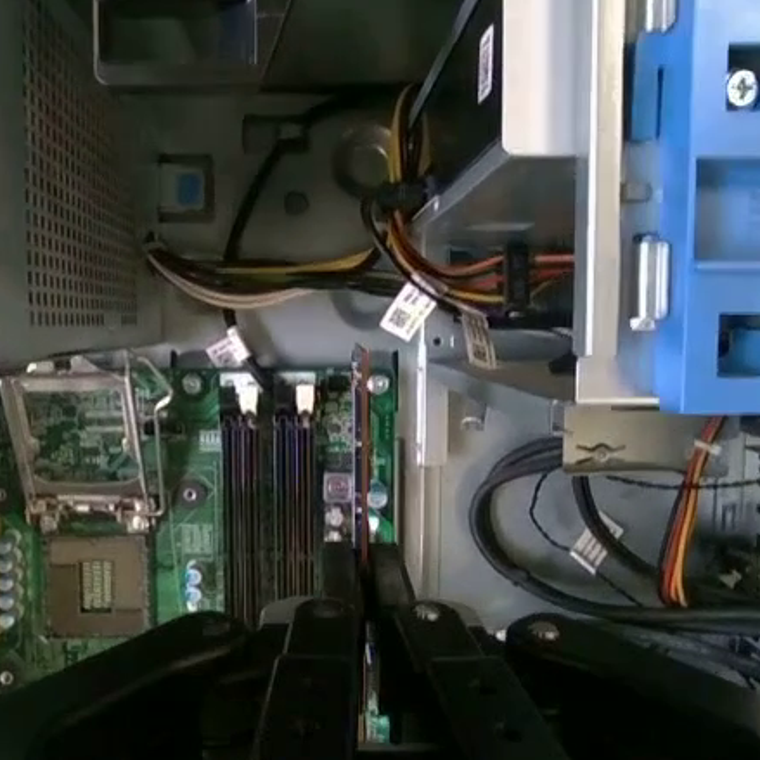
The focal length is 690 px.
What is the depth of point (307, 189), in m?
0.271
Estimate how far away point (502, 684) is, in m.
0.089
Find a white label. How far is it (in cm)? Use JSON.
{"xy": [411, 307], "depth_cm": 23.9}
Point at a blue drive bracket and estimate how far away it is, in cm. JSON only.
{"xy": [750, 90], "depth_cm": 11.4}
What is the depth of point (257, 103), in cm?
26.7
